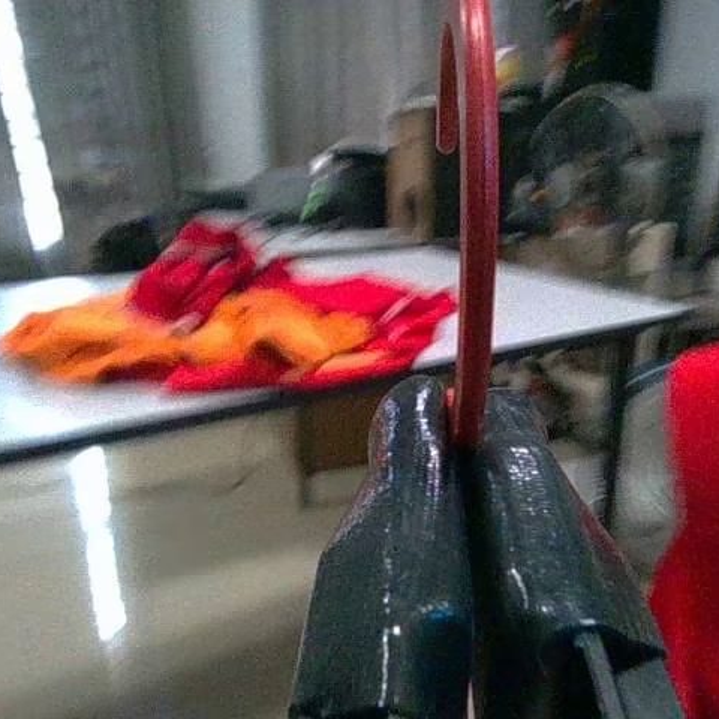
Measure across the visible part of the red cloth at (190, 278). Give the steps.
Physical size ≈ 14.0 cm
Edge pixels: (153, 316), (239, 230)
Size in pixels = √((239 − 153)² + (316 − 230)²) = 122 px
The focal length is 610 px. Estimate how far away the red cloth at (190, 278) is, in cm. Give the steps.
Depth = focal length × physical size / size in pixels = 610 × 14.0 / 122 = 70.0 cm
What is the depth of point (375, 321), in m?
0.728
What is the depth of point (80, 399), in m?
0.527
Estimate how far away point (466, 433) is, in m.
0.077
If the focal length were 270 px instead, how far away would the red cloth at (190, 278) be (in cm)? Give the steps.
Depth = focal length × physical size / size in pixels = 270 × 14.0 / 122 = 31.0 cm
